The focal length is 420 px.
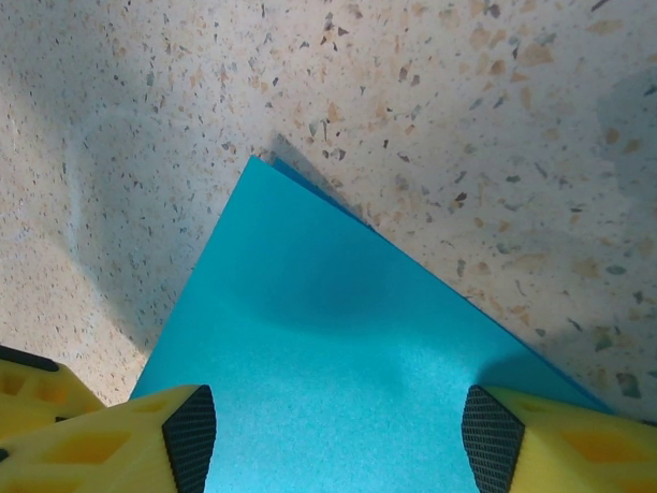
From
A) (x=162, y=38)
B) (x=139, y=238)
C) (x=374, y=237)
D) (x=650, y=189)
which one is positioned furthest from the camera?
(x=139, y=238)

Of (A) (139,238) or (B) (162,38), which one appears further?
(A) (139,238)

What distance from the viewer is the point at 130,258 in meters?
0.175

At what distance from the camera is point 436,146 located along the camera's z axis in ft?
0.280

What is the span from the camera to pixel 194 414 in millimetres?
81

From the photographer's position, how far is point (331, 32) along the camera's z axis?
3.74 inches

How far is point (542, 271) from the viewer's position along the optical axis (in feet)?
0.255

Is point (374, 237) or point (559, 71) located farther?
point (374, 237)

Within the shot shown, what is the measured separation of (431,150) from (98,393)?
0.229 metres

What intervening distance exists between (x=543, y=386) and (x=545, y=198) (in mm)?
37

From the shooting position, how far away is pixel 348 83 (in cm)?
9.5

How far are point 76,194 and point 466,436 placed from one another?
19.0 cm

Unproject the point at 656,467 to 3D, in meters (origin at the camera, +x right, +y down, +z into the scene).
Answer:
(0.045, 0.030, 0.056)

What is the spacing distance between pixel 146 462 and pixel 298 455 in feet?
0.248

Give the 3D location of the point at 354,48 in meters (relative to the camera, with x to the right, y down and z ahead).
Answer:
(0.006, -0.043, 0.092)

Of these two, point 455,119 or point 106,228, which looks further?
point 106,228

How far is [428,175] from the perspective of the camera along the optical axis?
0.287 feet

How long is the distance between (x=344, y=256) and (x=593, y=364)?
56 millimetres

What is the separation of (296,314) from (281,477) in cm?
6.0

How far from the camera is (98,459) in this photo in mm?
71

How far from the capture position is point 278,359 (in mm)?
125

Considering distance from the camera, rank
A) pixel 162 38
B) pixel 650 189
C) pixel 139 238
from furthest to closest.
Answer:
pixel 139 238 → pixel 162 38 → pixel 650 189

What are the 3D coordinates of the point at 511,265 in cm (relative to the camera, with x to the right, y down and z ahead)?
(3.6, 0.4, 8.1)
